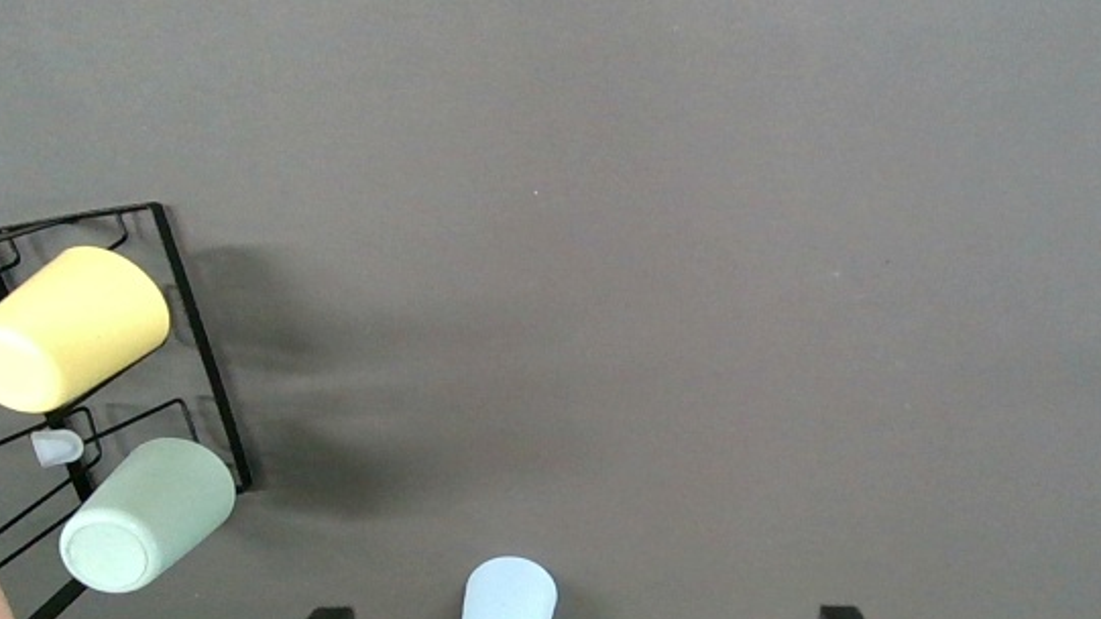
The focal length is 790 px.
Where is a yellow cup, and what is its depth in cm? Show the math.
Position in the image: (92, 312)
Edges: (27, 279), (97, 384)
Size in pixels = √((97 − 27)² + (384 − 279)²) = 126 px
True size ≈ 6.9 cm
Depth = focal length × true size ÷ size in pixels = 790 × 6.9 ÷ 126 = 43.3 cm
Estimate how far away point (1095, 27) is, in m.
0.517
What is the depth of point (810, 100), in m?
0.530
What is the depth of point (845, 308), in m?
0.581
